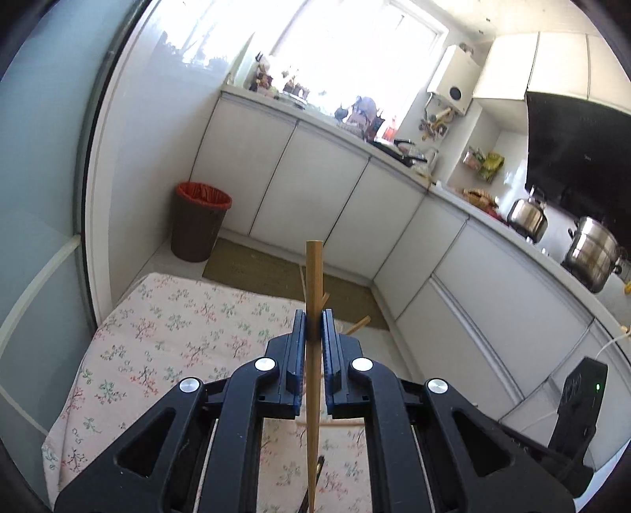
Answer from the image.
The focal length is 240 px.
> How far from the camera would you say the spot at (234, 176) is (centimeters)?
Estimated at 110 cm.
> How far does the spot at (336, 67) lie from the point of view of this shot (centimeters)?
The depth is 140 cm.
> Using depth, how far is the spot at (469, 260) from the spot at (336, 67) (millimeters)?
Somewhere around 1599 mm.
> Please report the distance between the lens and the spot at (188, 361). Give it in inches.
I'd estimate 15 in.
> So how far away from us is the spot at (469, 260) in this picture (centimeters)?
The depth is 88 cm.
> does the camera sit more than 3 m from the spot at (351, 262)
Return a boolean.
false
